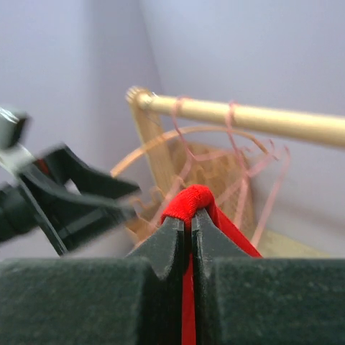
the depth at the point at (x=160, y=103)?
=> 0.466 meters
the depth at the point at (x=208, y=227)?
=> 0.102 meters
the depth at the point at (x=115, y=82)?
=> 0.863 meters
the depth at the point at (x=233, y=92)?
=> 0.746 meters
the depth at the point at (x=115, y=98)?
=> 0.877 meters
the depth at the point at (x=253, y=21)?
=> 0.603 meters
